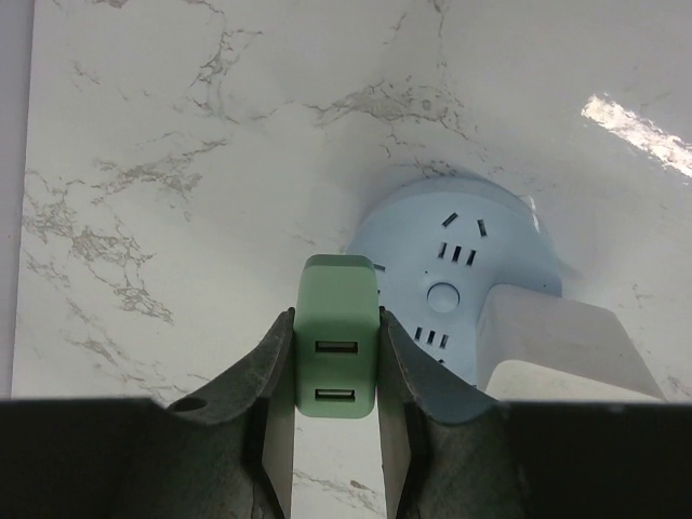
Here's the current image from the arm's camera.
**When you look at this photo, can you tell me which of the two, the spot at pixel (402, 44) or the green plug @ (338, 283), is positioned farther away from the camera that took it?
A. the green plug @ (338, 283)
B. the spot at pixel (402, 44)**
B. the spot at pixel (402, 44)

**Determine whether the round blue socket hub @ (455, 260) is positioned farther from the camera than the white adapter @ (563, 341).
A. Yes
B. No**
A. Yes

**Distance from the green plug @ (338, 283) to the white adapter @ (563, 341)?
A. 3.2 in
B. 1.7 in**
A. 3.2 in

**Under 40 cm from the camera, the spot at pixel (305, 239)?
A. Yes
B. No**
A. Yes

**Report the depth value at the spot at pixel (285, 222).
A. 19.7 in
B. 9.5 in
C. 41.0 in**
B. 9.5 in

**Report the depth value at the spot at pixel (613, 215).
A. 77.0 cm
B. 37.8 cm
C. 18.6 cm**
C. 18.6 cm

